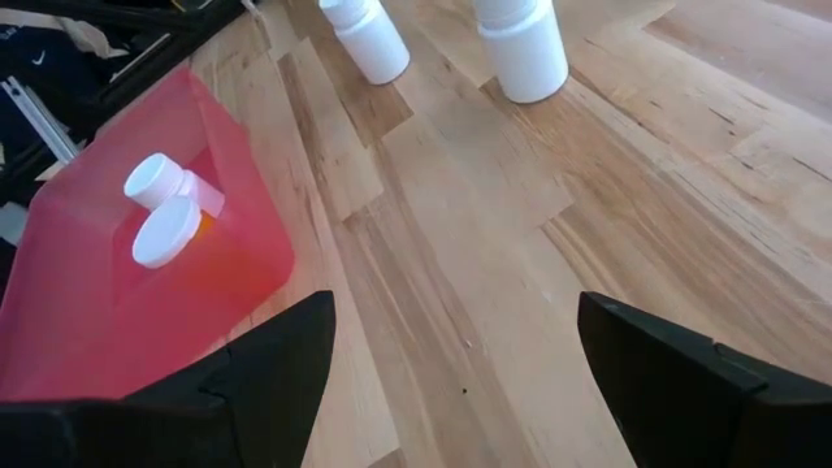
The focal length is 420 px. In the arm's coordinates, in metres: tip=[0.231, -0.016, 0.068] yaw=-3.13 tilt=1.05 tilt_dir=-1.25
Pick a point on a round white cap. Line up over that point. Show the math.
Round white cap: at (154, 180)
Where the gripper would land: (546, 384)
Gap right in the picture ≈ -0.209 m
Gap up in the picture ≈ 0.135 m
Picture right, in the arm's axes = (cos(yaw), sin(yaw)) = (cos(-3.13), sin(-3.13)) = (-1.000, -0.012)
Picture up, in the arm's axes = (-sin(yaw), cos(yaw)) = (0.012, -1.000)
Move = gap right × picture right + gap up × picture up = -0.209 × (-1.000, -0.012) + 0.135 × (0.012, -1.000) = (0.211, -0.132) m
Target = tip + move = (0.231, -0.016) + (0.211, -0.132) = (0.442, -0.148) m
Length of the move = √(0.211² + (-0.132)²) = 0.249 m
Lined up already (within 0.02 m)? 0.249 ≥ 0.02, so no
